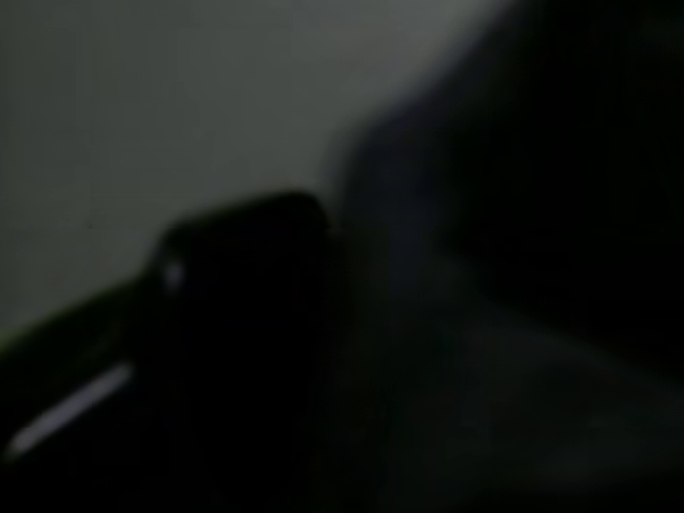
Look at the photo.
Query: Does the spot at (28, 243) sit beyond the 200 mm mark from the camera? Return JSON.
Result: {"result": false}
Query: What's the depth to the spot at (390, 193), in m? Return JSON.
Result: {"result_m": 0.116}
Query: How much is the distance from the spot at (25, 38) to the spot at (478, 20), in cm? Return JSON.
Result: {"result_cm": 6.9}
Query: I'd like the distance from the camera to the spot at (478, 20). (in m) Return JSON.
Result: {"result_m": 0.135}
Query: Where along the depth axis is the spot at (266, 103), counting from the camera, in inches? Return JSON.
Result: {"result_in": 5.5}
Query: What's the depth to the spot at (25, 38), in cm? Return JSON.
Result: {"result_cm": 15.1}
